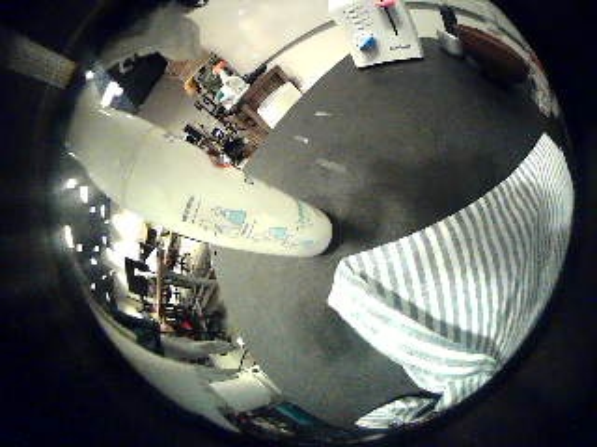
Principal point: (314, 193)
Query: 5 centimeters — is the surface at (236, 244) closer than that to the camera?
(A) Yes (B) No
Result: (B)
